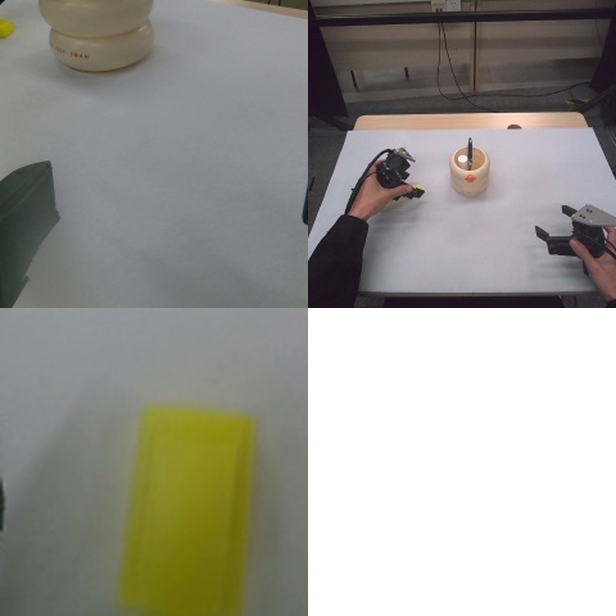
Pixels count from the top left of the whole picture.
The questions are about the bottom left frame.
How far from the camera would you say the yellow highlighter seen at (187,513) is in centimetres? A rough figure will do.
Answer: About 11 cm
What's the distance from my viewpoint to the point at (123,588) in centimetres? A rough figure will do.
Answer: About 11 cm
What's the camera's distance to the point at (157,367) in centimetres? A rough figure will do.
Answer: About 13 cm
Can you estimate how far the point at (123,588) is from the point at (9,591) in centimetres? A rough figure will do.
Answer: About 3 cm
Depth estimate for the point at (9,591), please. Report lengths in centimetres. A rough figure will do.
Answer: About 12 cm
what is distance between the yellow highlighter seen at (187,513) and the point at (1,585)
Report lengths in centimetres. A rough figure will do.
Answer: About 4 cm
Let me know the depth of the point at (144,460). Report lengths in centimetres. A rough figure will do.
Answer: About 11 cm
